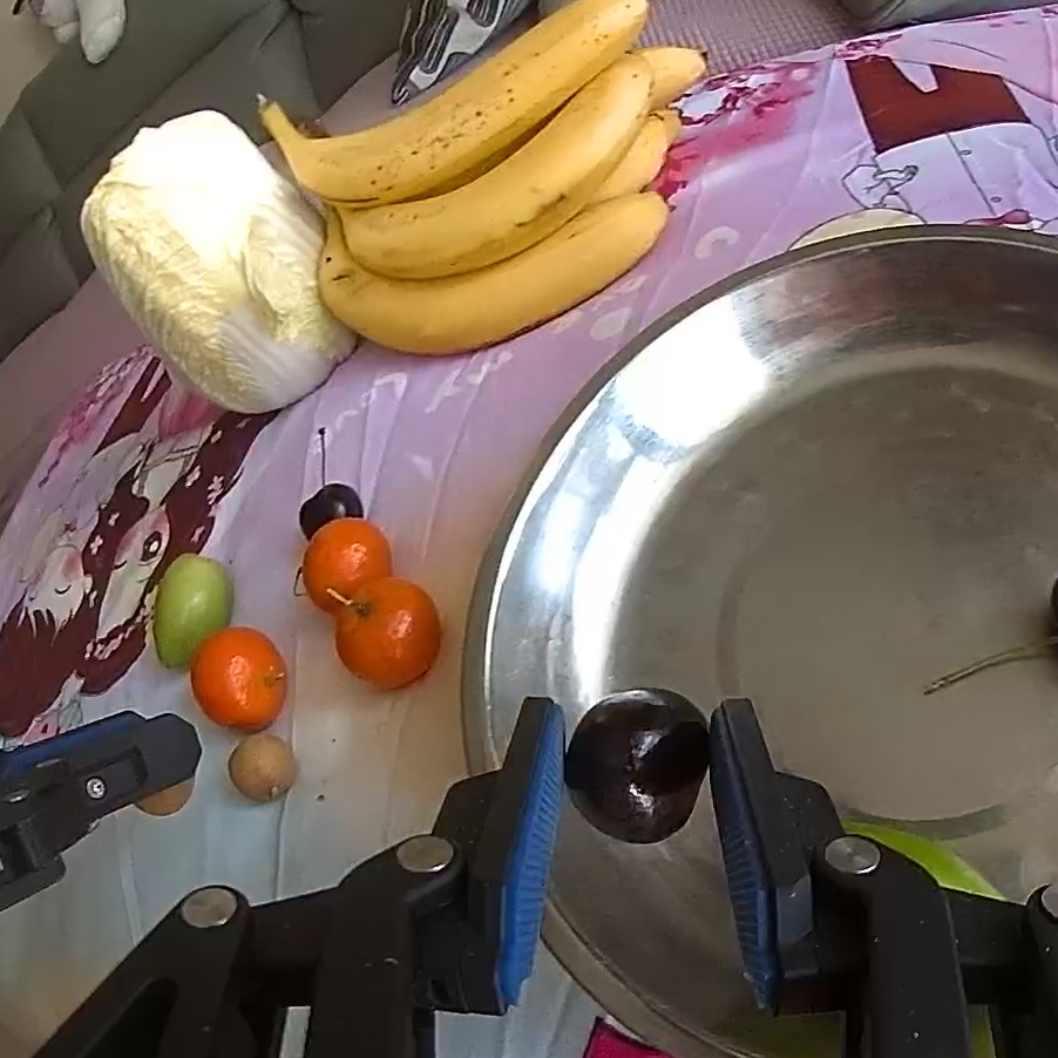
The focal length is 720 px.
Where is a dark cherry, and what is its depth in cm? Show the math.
Location: (637, 746)
Endpoints: (611, 836), (660, 690)
Size in the image = √((660 - 611)² + (836 - 690)²) = 154 px
Actual size ≈ 2.7 cm
Distance from the camera = focal length × actual size / size in the image = 720 × 2.7 / 154 = 12.6 cm
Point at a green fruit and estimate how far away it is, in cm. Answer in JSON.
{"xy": [194, 598], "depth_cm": 27.8}
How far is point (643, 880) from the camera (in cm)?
16.2
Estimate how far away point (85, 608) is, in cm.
36.9
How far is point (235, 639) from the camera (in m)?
0.242
